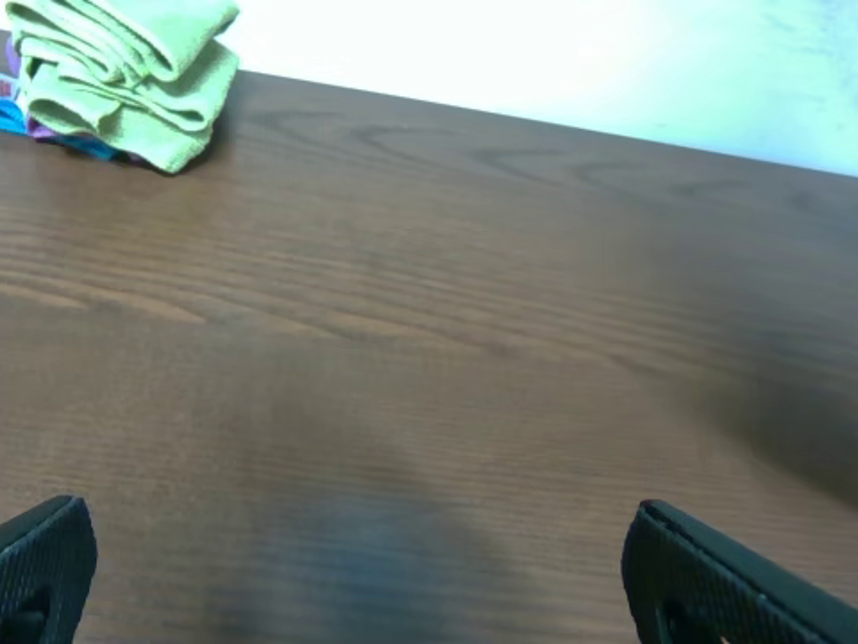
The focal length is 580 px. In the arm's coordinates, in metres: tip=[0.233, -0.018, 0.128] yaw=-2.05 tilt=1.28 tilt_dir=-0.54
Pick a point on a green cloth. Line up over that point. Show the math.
Green cloth: at (129, 68)
Going straight down, the gripper lands: below the picture
Offset right in the picture ≈ -0.132 m
Offset up in the picture ≈ 0.327 m
Picture right, in the arm's axes = (cos(yaw), sin(yaw)) = (cos(-2.05), sin(-2.05)) = (-0.461, -0.887)
Picture up, in the arm's axes = (-sin(yaw), cos(yaw)) = (0.887, -0.461)
Move = offset right · picture right + offset up · picture up = -0.132 · (-0.461, -0.887) + 0.327 · (0.887, -0.461) = (0.351, -0.034) m
Target = tip + move = (0.233, -0.018) + (0.351, -0.034) = (0.584, -0.052) m
Length of the move = √(0.351² + (-0.034)²) = 0.353 m
Lined up already (within 0.02 m)? 0.353 ≥ 0.02, so no
